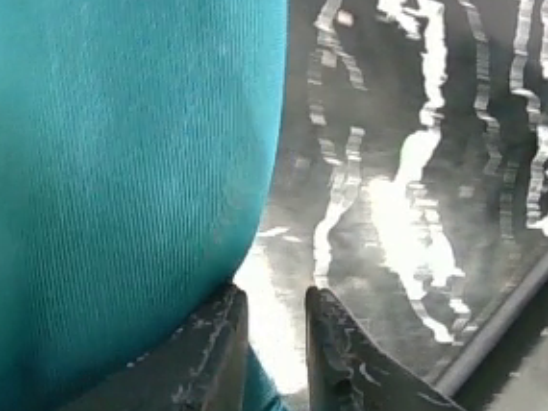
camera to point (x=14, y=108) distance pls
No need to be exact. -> 117 mm
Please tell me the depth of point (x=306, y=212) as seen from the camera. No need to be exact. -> 163 mm
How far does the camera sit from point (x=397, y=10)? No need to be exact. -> 163 mm
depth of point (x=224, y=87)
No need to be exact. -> 134 mm
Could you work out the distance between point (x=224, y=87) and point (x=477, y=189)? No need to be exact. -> 104 mm
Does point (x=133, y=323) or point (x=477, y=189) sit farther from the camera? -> point (x=477, y=189)
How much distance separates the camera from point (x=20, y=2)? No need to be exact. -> 115 mm
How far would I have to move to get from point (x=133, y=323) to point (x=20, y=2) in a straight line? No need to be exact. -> 57 mm
